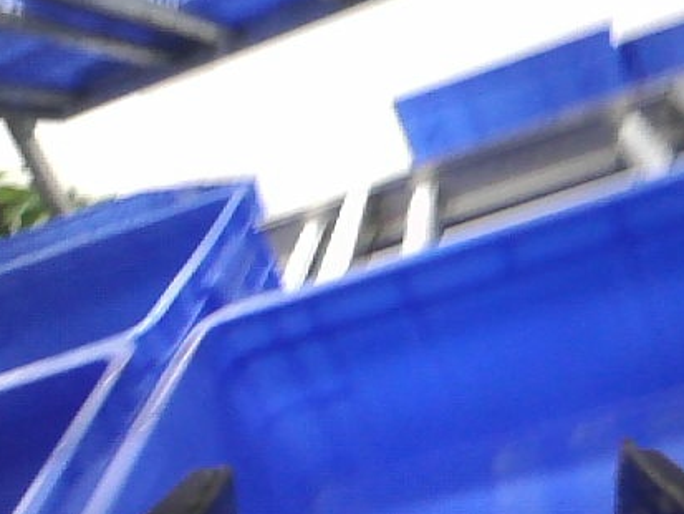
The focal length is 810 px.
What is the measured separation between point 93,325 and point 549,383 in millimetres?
596

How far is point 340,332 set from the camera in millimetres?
535

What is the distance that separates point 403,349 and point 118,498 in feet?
0.68

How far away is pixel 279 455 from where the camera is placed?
0.57 m

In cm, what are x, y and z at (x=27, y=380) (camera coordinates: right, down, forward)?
(-21.8, 8.7, 58.8)

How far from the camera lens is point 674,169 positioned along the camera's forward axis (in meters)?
0.47

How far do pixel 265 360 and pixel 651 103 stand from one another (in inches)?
30.51

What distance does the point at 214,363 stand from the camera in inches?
21.04

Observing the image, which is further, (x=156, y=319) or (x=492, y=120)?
(x=492, y=120)

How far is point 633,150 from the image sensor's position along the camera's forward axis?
1.04 meters

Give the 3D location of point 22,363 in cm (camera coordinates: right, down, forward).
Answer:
(-37.4, 12.7, 99.4)

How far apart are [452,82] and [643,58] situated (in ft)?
1.66

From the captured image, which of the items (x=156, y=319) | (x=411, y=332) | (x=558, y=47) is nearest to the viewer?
(x=411, y=332)

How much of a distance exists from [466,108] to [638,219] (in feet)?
3.53

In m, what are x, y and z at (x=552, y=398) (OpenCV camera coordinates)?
(0.142, 0.095, 0.537)

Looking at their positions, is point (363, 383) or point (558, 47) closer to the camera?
point (363, 383)

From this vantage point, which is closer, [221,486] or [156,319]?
[221,486]

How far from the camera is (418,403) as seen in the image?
552mm

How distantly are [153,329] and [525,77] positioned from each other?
108.4 cm

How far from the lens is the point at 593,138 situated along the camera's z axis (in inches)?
44.46

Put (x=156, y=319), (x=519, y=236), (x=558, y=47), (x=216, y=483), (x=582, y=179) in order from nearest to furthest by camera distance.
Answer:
(x=216, y=483)
(x=519, y=236)
(x=156, y=319)
(x=582, y=179)
(x=558, y=47)

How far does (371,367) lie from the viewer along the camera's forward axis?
1.784ft

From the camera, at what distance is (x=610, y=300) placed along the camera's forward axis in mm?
500
